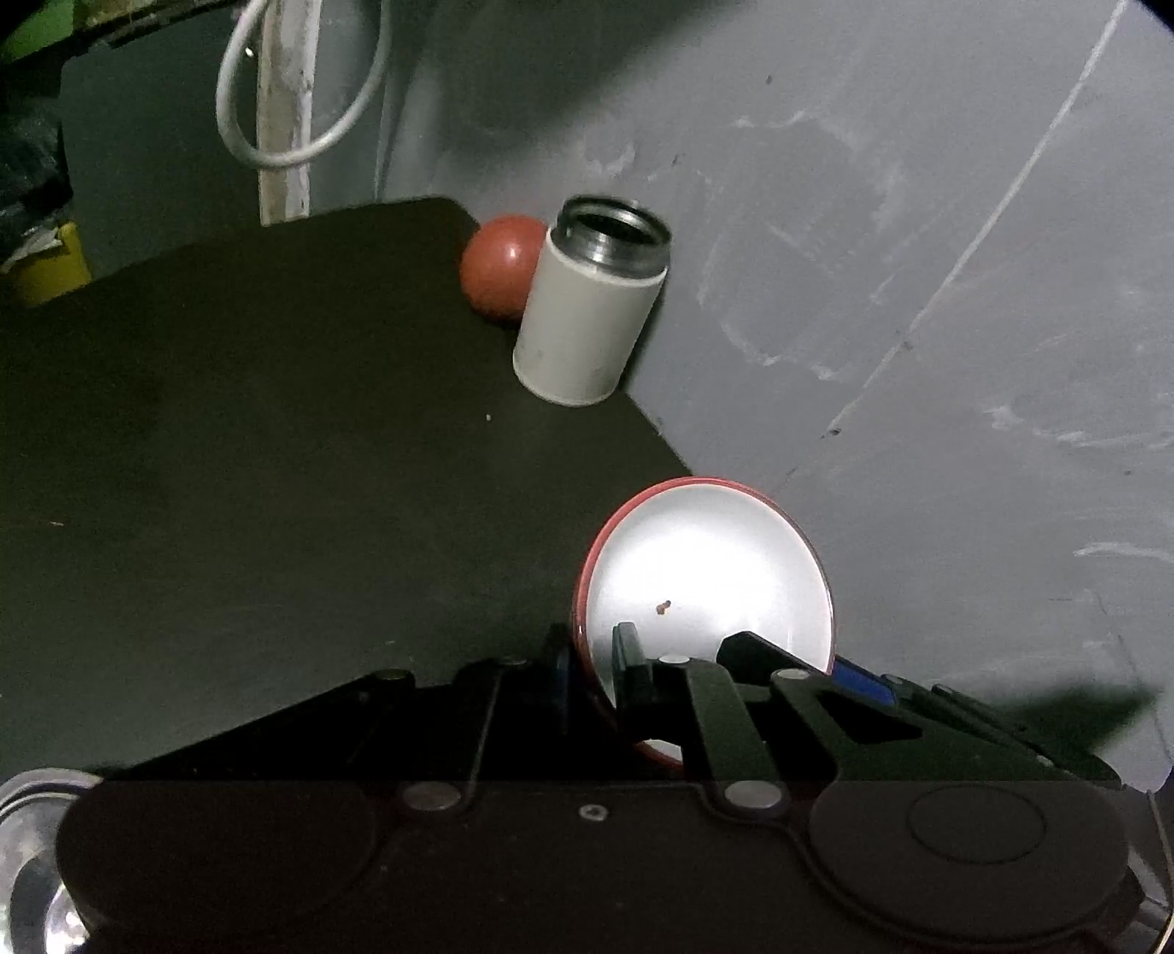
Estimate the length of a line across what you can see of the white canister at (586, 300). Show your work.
Actual size ≈ 6.1 cm
Endpoints: (533, 283), (645, 320)
Size in pixels = √((645 - 533)² + (320 - 283)²) = 118 px
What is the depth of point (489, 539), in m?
0.244
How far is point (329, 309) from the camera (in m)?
0.296
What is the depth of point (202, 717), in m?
0.158
